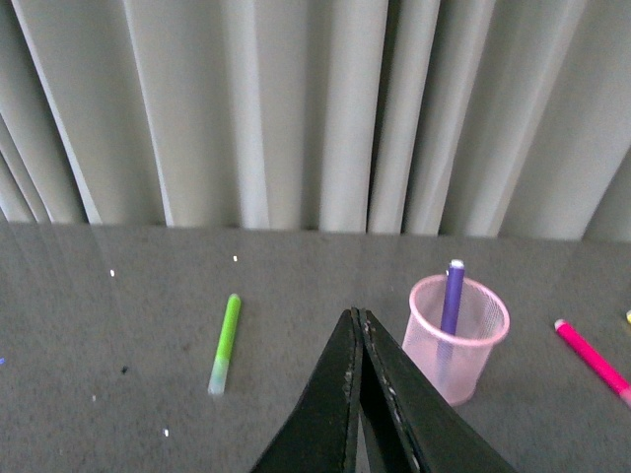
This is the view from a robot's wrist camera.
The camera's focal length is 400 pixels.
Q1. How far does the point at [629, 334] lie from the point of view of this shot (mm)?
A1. The camera is 490 mm from the point at [629, 334].

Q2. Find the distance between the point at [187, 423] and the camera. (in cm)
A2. About 36.1 cm.

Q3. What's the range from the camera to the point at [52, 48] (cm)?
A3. 48.1 cm, roughly.

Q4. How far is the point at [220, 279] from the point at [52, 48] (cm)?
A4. Looks like 35.4 cm.

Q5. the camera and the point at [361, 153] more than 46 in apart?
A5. no

